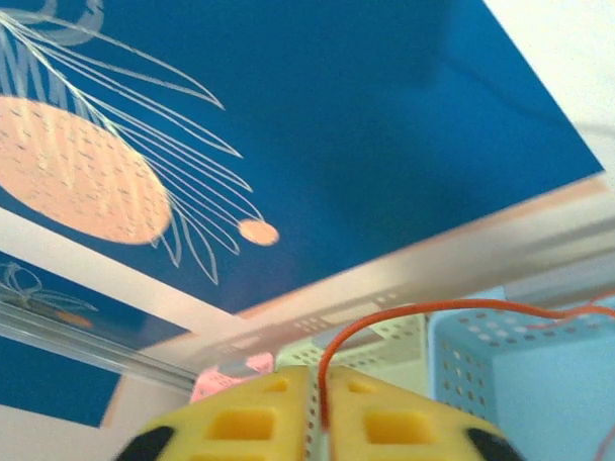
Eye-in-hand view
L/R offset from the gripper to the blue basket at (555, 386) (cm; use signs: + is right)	18.1
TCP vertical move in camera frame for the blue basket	down
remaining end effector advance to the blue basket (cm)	15.0
